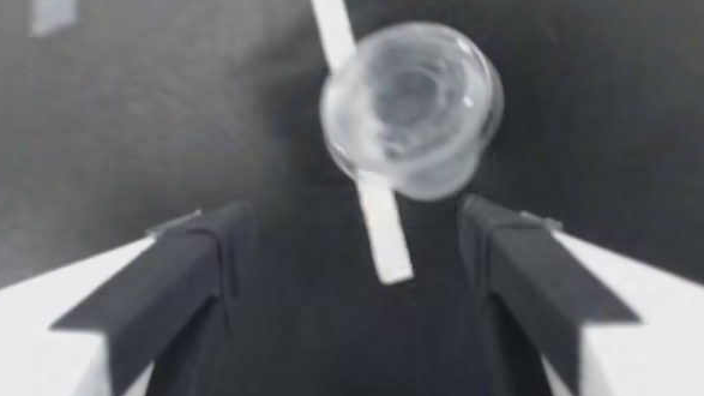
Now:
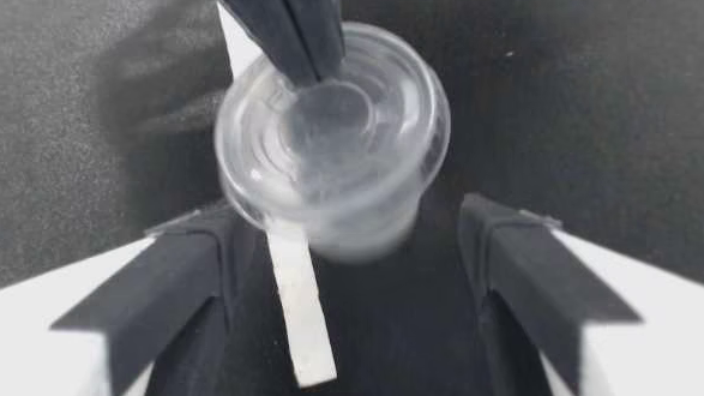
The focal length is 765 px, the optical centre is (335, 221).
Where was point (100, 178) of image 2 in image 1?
[219, 138]
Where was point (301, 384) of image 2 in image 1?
[382, 283]
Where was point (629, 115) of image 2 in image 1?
[638, 76]
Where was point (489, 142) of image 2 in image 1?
[528, 100]
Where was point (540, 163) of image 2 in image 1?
[568, 114]
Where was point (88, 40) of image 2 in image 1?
[206, 35]
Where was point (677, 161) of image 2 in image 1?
[676, 109]
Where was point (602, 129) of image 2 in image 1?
[617, 87]
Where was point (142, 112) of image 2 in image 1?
[251, 88]
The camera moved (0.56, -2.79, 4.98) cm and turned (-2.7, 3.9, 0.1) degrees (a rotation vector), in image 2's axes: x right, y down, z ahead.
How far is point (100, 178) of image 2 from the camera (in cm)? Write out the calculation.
In image 1: (219, 138)
Lens distortion: small
With the camera's turn undone = (219, 138) rotated by (2.7, -3.9, -0.1) degrees = (164, 100)
Shift in y = 100 - 178 = -78 px
Pixels from centre = 100 - 221 = -121 px
Depth = (focal length * move down - pixels from centre * move ahead) / shift = (765 * (-2.79) - (-121) * 4.98) / (-78) = (-2134.35 - (-602.58)) / (-78) = -1531.77 / (-78) = 19.6 cm
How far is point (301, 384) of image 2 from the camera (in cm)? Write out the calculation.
In image 1: (382, 283)
Lens distortion: small
With the camera's turn undone = (382, 283) rotated by (2.7, -3.9, -0.1) degrees = (330, 247)
Shift in y = 247 - 384 = -137 px
Pixels from centre = 247 - 221 = 26 px
Depth = (focal length * move down - pixels from centre * move ahead) / shift = (765 * (-2.79) - 26 * 4.98) / (-137) = (-2134.35 - 129.48) / (-137) = -2263.83 / (-137) = 16.5 cm
